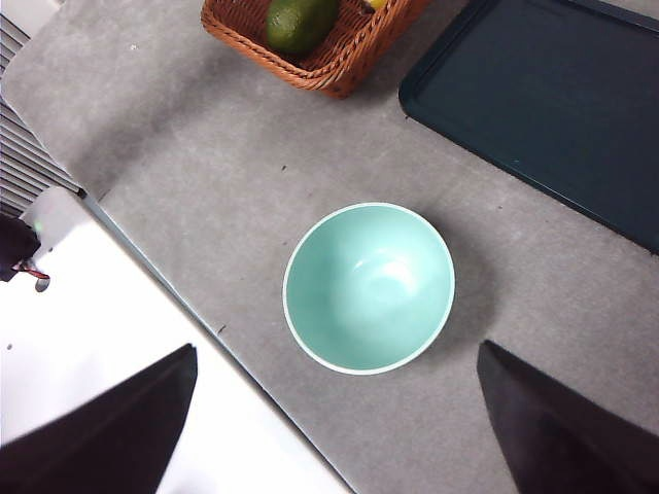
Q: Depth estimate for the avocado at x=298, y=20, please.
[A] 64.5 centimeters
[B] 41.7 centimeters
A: B
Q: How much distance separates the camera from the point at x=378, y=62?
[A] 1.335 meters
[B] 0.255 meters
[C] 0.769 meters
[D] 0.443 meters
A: D
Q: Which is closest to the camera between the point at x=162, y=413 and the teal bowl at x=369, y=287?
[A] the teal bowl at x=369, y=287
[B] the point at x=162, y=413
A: B
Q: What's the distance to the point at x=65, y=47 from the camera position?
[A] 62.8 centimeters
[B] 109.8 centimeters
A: A
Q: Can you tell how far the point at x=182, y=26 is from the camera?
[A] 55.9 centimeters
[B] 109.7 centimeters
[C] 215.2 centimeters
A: A
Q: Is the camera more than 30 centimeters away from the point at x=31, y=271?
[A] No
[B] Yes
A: B
